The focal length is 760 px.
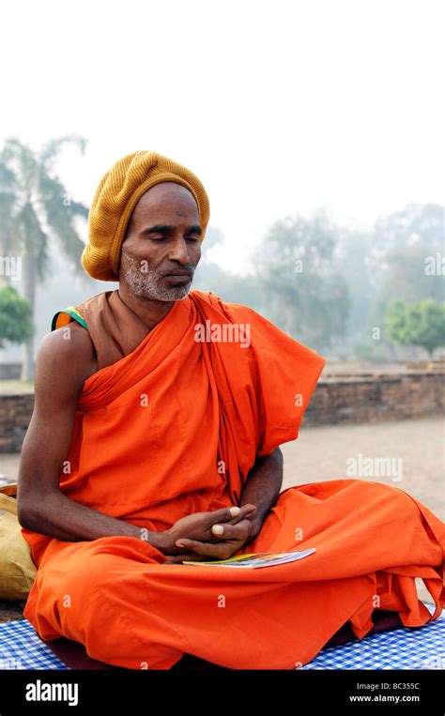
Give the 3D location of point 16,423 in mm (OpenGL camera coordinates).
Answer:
(-2550, -813, -9461)

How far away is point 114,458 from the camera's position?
2469 mm

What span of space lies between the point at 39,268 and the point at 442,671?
28808 millimetres

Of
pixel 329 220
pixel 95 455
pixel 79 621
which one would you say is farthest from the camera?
pixel 329 220

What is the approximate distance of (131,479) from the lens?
2.50 m

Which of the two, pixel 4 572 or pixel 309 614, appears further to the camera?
pixel 4 572

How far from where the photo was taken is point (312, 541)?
7.95ft

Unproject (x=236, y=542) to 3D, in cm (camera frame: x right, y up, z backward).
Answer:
(4, -60, -249)

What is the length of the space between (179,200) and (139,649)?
4.66ft

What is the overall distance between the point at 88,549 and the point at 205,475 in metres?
0.49

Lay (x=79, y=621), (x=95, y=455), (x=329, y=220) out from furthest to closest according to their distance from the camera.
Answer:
(x=329, y=220)
(x=95, y=455)
(x=79, y=621)

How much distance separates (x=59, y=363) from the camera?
2457 mm

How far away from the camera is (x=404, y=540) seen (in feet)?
8.16

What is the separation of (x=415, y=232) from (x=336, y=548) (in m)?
67.8

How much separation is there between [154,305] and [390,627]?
4.43ft

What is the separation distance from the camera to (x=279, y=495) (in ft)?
9.33

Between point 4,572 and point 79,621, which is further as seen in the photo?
point 4,572

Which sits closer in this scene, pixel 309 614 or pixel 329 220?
pixel 309 614

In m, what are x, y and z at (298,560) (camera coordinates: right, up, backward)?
(0.22, -0.60, -2.25)

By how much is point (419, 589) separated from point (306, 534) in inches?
76.5

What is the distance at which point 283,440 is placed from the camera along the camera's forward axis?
2.75 meters

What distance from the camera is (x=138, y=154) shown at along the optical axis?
2670 mm

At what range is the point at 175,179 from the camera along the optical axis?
2.64m
